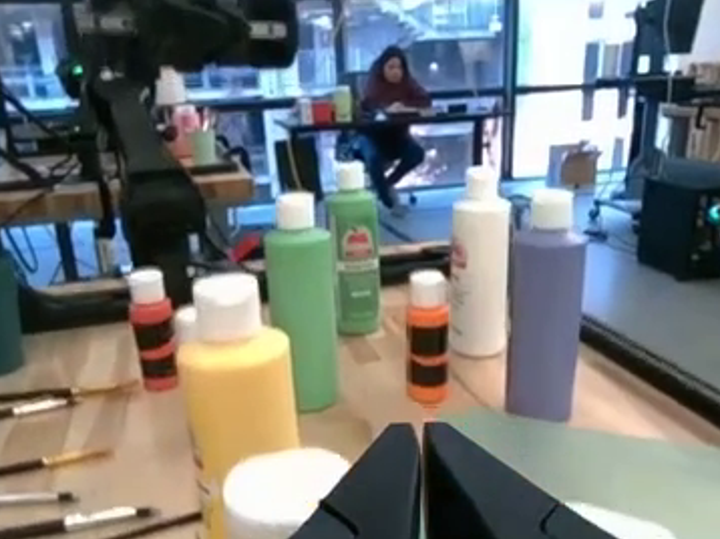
### In 3D, how far are the fingertips from the tall yellow bottle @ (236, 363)?
172 millimeters

